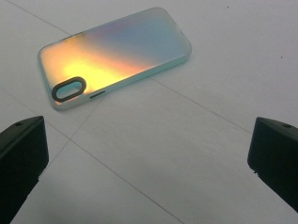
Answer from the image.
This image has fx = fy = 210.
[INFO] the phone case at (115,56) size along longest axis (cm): 14.9
